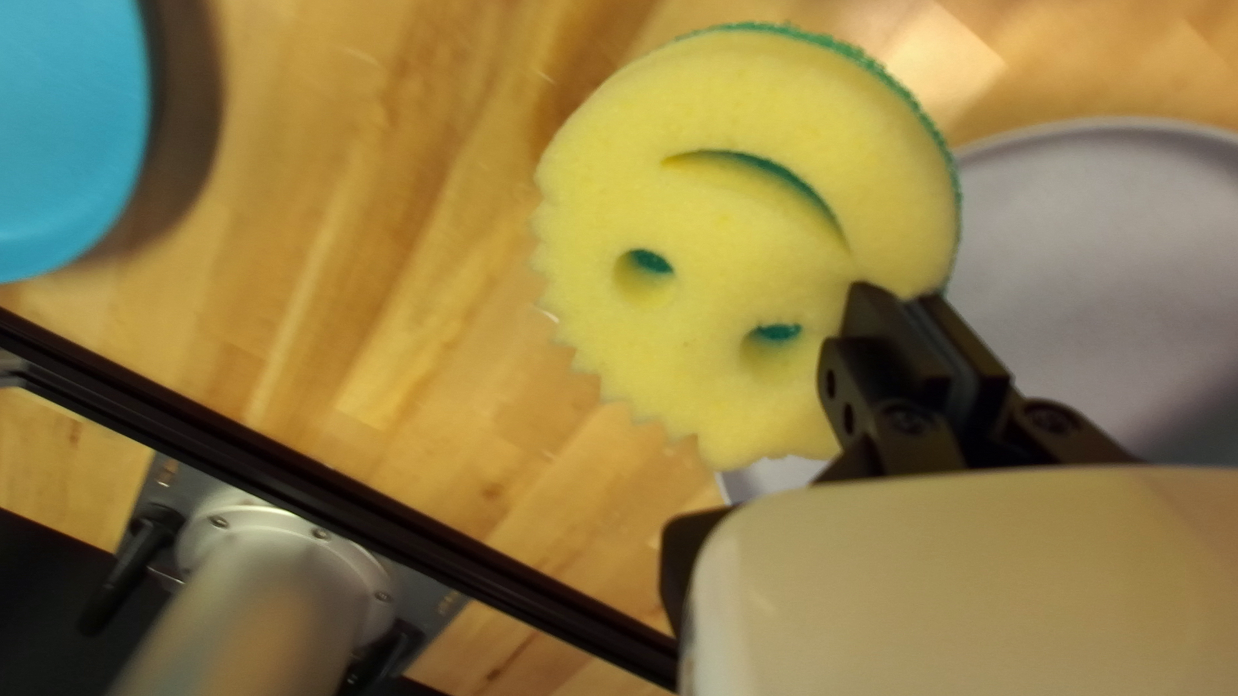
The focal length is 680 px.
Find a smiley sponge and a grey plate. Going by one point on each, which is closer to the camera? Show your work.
Smiley sponge: at (723, 310), depth: about 15.4 cm
Grey plate: at (1096, 258), depth: about 25.5 cm
Depths: 15.4 < 25.5
Closer: smiley sponge
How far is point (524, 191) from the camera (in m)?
0.26
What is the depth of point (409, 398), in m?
0.33
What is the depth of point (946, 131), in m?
0.24
